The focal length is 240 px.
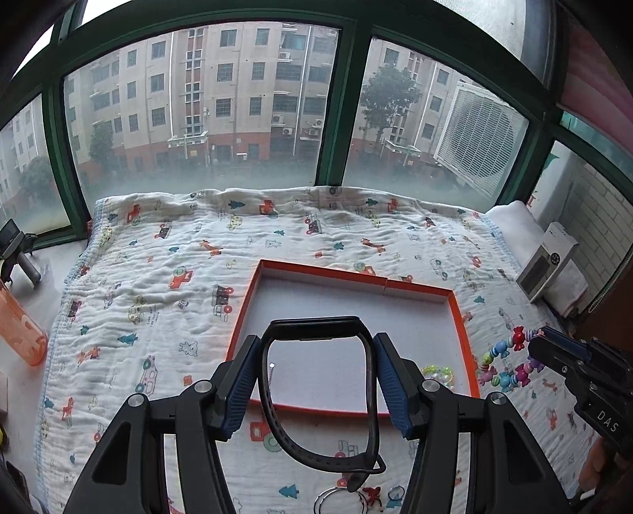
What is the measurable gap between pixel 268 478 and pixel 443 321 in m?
0.320

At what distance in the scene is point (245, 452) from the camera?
0.624 ft

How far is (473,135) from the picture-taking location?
458mm

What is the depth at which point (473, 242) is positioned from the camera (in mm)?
508

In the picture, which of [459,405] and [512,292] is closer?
[459,405]

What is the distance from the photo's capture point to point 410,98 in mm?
379

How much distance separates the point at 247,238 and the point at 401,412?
0.377 m

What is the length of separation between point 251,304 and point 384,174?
41.8 centimetres

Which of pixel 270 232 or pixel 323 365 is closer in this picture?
pixel 323 365

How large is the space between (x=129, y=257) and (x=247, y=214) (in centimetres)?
24.0

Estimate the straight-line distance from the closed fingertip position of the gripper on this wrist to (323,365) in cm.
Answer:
15.9

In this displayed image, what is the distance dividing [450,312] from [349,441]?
247 mm

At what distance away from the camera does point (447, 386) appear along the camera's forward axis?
253mm

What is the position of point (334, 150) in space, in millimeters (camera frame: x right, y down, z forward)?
(32, -234, 415)

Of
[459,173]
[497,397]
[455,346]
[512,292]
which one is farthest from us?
[459,173]

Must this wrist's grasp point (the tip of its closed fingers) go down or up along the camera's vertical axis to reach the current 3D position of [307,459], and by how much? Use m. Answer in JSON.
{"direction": "down", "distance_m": 0.060}

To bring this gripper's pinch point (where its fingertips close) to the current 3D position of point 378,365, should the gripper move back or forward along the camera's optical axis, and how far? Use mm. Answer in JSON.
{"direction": "back", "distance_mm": 21}

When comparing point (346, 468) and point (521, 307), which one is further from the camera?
point (521, 307)

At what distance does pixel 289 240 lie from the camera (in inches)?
16.30

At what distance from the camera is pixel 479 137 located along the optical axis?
461 mm

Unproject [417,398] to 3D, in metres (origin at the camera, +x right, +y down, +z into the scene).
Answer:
(0.034, 0.042, 0.071)

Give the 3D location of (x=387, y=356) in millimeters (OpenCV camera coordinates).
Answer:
(30, 35, 99)

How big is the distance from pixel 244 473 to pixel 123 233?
0.455 meters

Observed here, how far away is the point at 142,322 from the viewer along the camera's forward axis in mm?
270

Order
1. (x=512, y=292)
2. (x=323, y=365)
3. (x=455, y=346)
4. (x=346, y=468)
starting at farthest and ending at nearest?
(x=512, y=292)
(x=455, y=346)
(x=323, y=365)
(x=346, y=468)

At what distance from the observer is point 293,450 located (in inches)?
4.02

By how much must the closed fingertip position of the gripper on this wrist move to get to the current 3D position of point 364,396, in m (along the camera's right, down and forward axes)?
(0.054, 0.104, 0.119)
